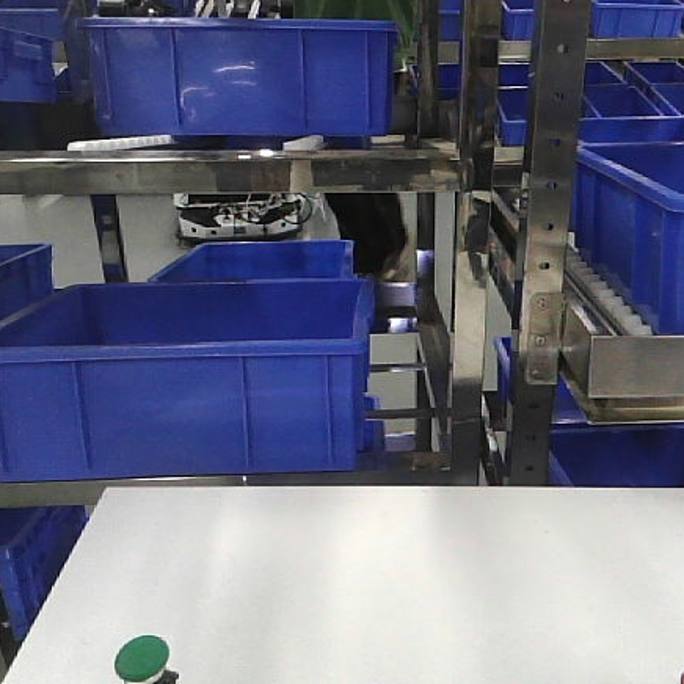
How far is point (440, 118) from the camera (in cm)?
150.4
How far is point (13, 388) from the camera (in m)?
0.92
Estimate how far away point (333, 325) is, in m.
1.24
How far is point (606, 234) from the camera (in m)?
1.07
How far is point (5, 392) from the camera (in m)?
0.92
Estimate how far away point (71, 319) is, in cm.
117.4
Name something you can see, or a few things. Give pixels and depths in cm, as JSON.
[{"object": "blue bin top shelf", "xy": [149, 76], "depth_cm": 118.8}]
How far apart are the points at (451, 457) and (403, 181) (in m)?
0.40
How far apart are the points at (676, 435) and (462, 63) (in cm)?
94.0
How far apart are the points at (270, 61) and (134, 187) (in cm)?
44.0
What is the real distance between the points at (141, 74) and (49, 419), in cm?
55.4
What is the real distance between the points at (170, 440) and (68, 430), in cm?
12.5
